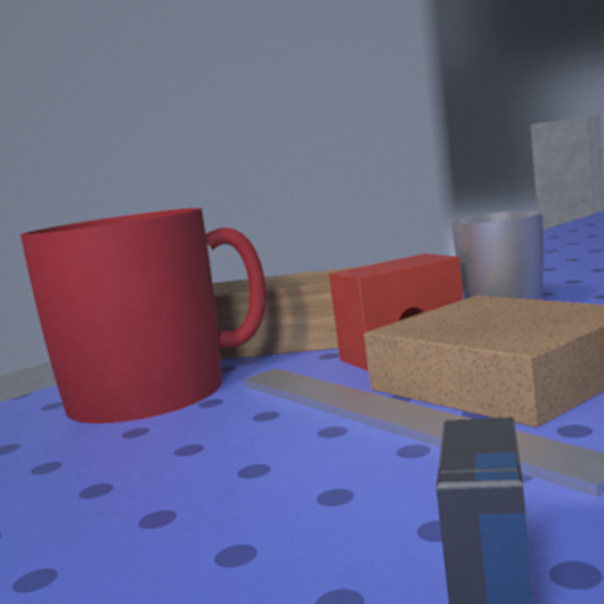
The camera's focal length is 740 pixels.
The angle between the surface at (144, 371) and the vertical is 4 deg.
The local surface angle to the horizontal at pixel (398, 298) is 90 deg.
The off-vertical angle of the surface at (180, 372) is 4 deg.
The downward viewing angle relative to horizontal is 11 deg.
